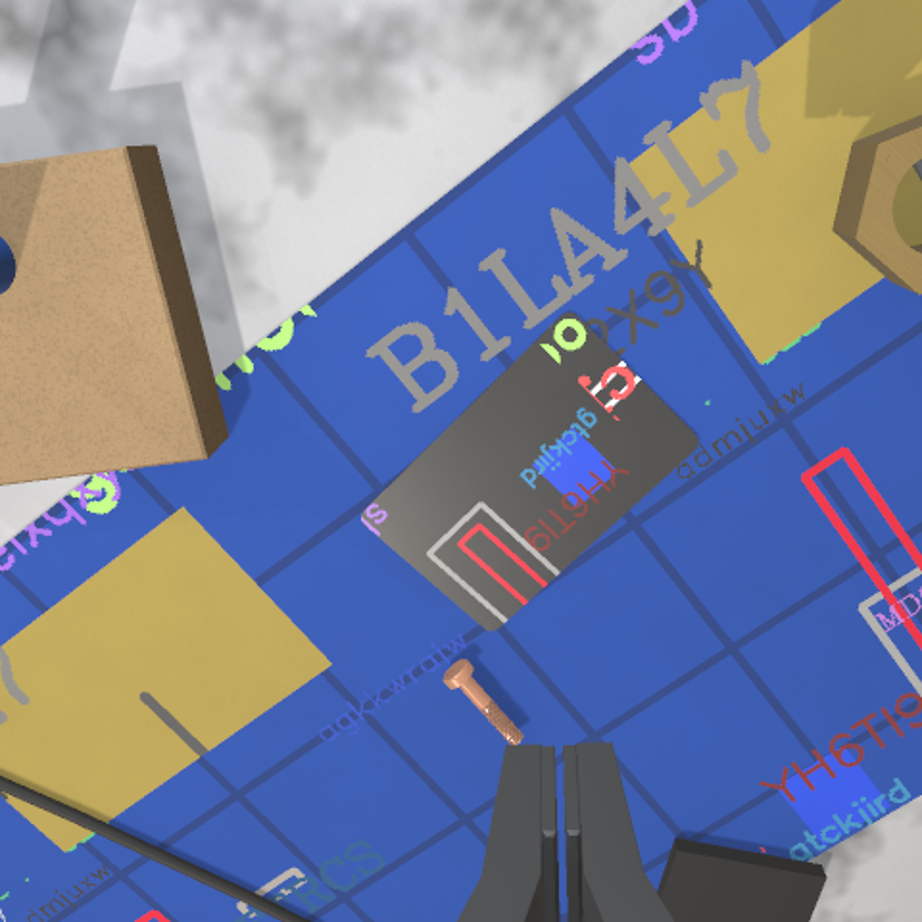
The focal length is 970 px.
Q: Compute the x-y correction (tool frame, no approach) needed to point the gripper at the box at [73, 327]. Reply in plain English.
A: To line the gripper up with the box at [73, 327], it should move 12 centimetres to the left and 4 centimetres up.
Q: In the gripper's frame of reference, is the tile at [738, 884] up or down from the jaws' axis, and how much? Reply in plain English.
A: The tool-frame vertical offset from the gripper line to the tile at [738, 884] comes out to 15 centimetres down.
Q: For a straight-on approach to the spot at [732, 221], what lateral and vertical repositioning does the gripper need first? Reply in plain English.
A: To aim the arm at the spot at [732, 221], jog it 5 centimetres to the right and 6 centimetres up.
Q: Say how the jaws should travel, in their own frame, to arrive at the spot at [826, 75]. Reply in plain English.
A: To touch the spot at [826, 75], the robot must shift its gripper 7 centimetres to the right, 10 centimetres up and 15 centimetres forward.
Q: I'm aiming for the bolt at [481, 700]: left or right from here? Reply in plain English.
A: Relative to the end effector, the bolt at [481, 700] falls on the left.
Q: how far is the hand from the card at [531, 473] at the finger tips
Reply in plain English.
A: Measured at the fingertips, my distance to the card at [531, 473] is 15 centimetres.
Q: Relative to where the hand is now, is the tile at [738, 884] left or right? Reply in plain English.
A: In this image, the tile at [738, 884] sits on the gripper's right.
